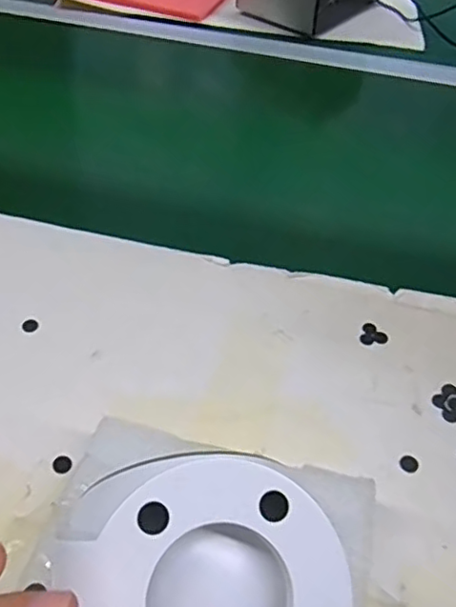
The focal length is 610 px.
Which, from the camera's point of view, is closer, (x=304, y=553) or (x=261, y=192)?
(x=304, y=553)

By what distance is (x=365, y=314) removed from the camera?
431 millimetres

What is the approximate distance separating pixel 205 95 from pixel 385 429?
3.675 feet

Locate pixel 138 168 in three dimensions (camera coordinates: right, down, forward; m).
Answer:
(-0.207, -0.314, 1.390)

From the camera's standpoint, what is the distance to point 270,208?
1.433 metres

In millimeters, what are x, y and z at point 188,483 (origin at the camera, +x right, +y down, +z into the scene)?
(-13, 59, 201)

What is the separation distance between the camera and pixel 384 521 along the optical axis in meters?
0.333

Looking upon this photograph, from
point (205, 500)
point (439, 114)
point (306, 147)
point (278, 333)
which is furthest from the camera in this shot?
point (306, 147)

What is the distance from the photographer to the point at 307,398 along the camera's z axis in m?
0.386

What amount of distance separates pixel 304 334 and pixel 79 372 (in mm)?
153

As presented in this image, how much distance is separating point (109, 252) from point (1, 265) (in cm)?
7.8

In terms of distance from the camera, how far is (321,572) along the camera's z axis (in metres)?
0.203

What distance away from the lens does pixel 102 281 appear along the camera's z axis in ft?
1.433

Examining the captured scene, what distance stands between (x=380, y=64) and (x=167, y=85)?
688 millimetres

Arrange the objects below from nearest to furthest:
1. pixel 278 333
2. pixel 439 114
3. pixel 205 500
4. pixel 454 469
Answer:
pixel 205 500
pixel 454 469
pixel 278 333
pixel 439 114

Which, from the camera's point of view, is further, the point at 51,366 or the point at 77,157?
the point at 77,157

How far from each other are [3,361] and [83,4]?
597 millimetres

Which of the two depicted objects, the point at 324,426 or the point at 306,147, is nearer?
the point at 324,426

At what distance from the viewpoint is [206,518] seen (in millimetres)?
200

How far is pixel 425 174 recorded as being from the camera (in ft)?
4.293

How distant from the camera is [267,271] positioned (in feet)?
1.497

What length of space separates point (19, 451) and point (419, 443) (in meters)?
0.235

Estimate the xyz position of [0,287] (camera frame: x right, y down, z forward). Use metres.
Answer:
(-0.162, -0.012, 0.428)
